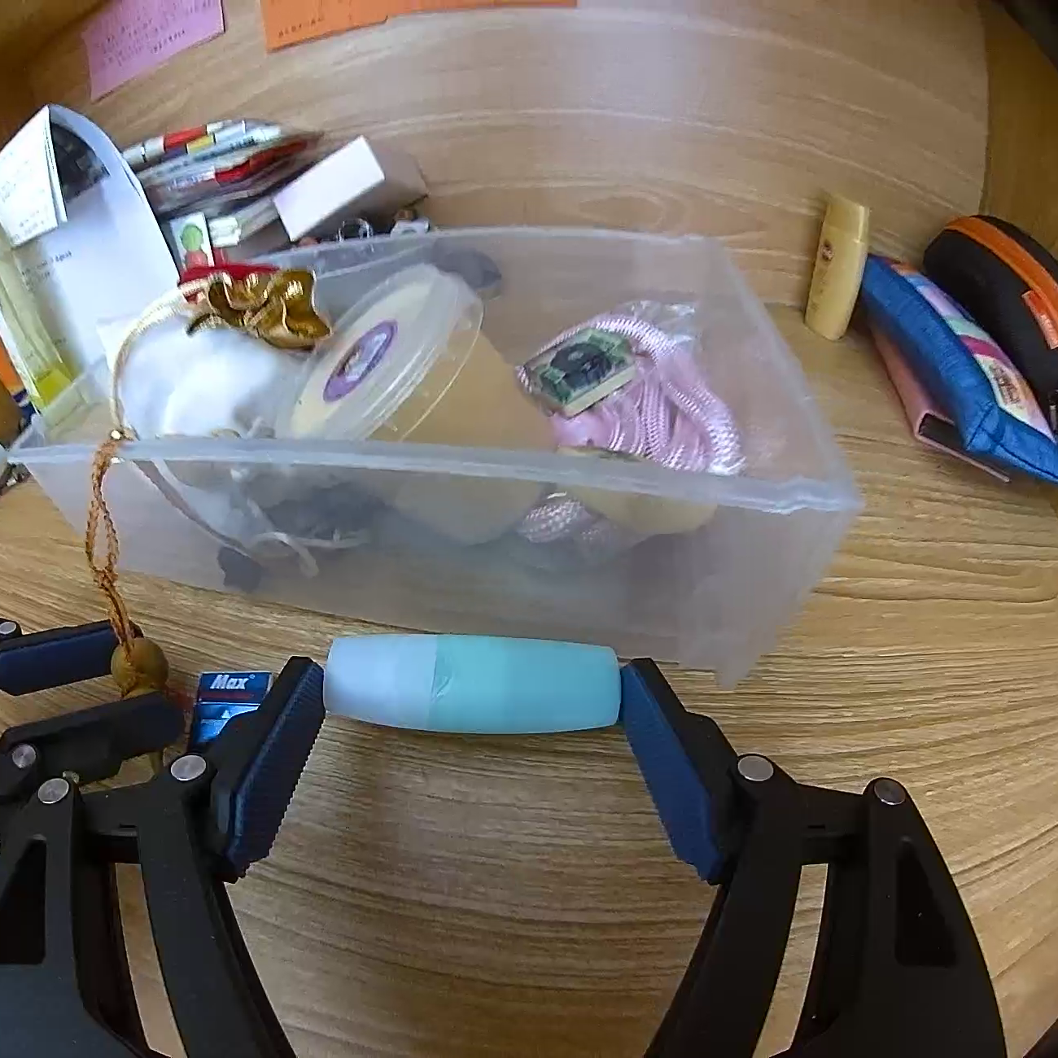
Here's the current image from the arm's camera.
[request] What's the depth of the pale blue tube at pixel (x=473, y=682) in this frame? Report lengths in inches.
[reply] Looks like 4.4 in.
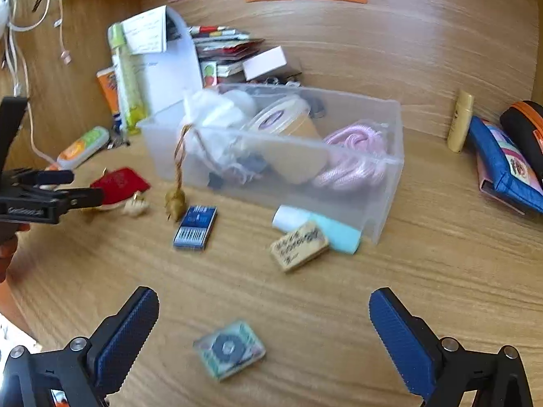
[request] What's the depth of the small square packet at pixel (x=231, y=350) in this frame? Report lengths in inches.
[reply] Looks like 5.1 in.
